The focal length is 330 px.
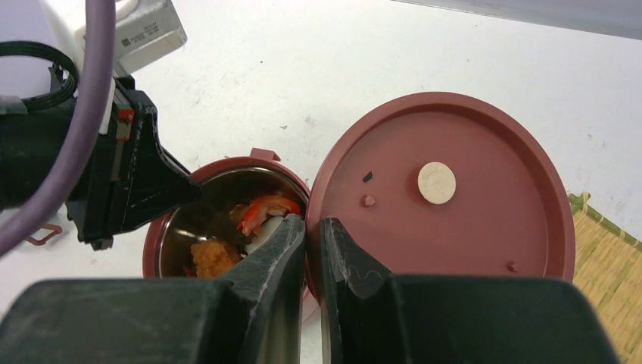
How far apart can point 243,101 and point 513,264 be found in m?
0.445

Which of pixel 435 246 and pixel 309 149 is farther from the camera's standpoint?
pixel 309 149

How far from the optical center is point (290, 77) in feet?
1.695

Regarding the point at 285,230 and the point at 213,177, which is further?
the point at 213,177

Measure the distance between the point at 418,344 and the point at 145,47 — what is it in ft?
0.605

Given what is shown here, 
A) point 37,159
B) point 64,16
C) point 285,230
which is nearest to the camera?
point 285,230

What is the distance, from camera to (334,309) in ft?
0.242

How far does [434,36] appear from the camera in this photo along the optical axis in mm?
499

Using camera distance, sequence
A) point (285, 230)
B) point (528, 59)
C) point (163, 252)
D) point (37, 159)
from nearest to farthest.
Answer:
point (285, 230) < point (37, 159) < point (163, 252) < point (528, 59)

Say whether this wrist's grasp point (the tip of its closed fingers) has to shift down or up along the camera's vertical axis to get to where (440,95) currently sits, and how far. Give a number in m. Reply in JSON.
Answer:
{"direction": "up", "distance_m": 0.060}

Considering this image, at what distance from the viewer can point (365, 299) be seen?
0.040 meters

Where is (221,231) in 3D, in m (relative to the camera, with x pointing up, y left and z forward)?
(-0.044, 0.085, 0.288)

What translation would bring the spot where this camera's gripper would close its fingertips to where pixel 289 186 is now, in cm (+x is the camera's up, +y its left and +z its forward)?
(1.4, 2.1, 12.1)

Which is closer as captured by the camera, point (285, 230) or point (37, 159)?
point (285, 230)

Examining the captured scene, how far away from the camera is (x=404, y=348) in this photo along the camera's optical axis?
0.031 metres

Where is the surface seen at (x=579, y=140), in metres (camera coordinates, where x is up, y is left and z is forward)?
(0.050, -0.319, 0.397)

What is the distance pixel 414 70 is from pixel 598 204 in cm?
28.1

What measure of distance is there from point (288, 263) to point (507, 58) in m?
0.502

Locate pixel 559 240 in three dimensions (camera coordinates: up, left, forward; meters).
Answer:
(-0.029, -0.119, 0.160)

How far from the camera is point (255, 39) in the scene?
1.849ft

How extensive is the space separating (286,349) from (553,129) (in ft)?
1.508

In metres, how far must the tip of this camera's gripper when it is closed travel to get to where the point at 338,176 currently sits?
0.026

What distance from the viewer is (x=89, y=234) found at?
0.648ft

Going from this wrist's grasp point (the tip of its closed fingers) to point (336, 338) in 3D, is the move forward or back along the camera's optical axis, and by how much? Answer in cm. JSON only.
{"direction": "back", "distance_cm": 8.1}

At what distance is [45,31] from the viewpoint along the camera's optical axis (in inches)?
22.40

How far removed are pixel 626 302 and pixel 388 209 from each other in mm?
331

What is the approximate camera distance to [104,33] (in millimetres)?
108
